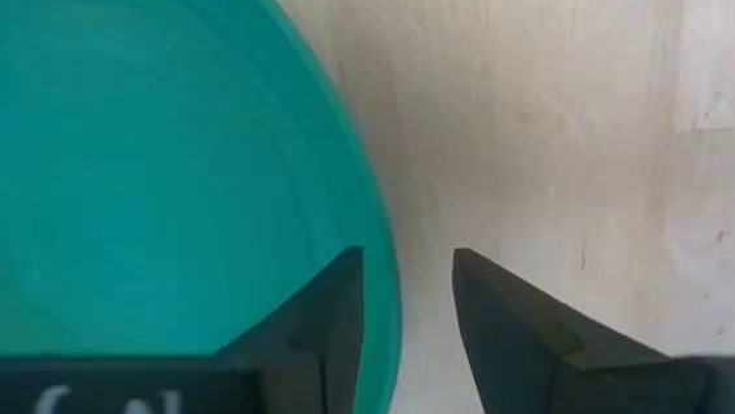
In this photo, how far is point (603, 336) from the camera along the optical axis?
61mm

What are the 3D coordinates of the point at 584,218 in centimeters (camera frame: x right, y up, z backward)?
(6.7, -0.3, -12.8)

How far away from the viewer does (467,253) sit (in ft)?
0.322

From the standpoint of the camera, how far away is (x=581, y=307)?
137mm

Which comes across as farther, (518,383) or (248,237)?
(248,237)

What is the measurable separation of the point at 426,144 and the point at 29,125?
0.447ft

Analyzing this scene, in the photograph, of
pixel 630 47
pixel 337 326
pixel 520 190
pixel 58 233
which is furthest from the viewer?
pixel 58 233

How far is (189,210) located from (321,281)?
0.269 ft

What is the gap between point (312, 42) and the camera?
0.443ft

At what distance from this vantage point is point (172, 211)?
14.6cm

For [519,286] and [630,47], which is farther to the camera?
[630,47]

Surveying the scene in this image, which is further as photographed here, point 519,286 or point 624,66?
point 624,66

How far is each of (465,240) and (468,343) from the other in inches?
2.11

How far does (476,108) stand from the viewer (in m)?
0.127

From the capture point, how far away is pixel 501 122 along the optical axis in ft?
0.412

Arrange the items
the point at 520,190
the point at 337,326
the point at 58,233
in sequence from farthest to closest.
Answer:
1. the point at 58,233
2. the point at 520,190
3. the point at 337,326

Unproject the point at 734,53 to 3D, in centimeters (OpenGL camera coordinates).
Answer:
(9.2, 3.9, -10.3)

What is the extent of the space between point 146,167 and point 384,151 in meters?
0.080

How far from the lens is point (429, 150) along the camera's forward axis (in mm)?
136

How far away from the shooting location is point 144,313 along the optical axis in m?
0.160

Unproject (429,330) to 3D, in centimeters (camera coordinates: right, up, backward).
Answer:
(2.3, -4.7, -16.0)

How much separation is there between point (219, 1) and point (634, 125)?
125mm
